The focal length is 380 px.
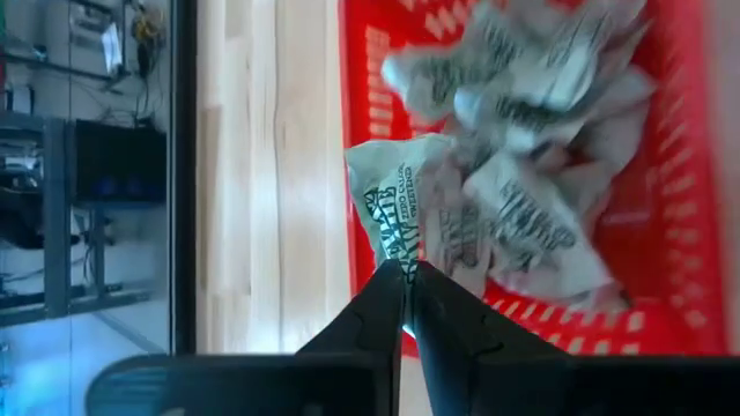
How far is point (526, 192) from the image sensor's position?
13.6 centimetres

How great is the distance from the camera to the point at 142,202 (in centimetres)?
242.7

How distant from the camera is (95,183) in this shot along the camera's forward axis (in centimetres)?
223.5

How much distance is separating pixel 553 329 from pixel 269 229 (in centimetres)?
20.6

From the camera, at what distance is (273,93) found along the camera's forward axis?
28.0cm

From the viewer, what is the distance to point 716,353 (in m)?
0.087

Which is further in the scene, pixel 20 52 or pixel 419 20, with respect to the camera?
pixel 20 52

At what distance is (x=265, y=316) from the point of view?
28.1 centimetres

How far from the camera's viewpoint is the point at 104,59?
10.048 ft

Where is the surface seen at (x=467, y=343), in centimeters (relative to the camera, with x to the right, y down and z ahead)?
(1.6, 2.2, 6.1)

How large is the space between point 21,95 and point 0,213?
1459 millimetres

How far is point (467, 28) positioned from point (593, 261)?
0.347 feet

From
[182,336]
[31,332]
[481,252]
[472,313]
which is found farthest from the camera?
[31,332]

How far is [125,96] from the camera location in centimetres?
304.6

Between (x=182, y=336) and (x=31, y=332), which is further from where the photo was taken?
(x=31, y=332)

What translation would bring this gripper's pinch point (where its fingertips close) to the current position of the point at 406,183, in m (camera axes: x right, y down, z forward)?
(0.000, -0.028, 0.006)

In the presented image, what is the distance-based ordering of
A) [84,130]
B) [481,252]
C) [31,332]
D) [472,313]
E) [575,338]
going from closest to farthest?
[472,313] < [575,338] < [481,252] < [84,130] < [31,332]

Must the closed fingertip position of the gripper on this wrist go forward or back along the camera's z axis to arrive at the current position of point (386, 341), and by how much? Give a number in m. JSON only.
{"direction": "back", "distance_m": 0.048}

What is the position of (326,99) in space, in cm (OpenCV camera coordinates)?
(-3.0, -7.3, 24.4)

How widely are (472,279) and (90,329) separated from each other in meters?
3.305

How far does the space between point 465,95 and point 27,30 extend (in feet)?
15.140

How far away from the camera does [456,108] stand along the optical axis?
0.138 m

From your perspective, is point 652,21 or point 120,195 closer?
point 652,21

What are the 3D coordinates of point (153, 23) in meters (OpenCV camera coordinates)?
(-1.667, -1.430, 2.811)

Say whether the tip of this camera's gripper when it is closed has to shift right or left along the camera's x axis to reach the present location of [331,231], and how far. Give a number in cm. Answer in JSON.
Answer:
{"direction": "left", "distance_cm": 3.7}

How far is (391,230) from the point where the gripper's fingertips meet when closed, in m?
0.015

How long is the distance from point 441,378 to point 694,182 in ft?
0.253
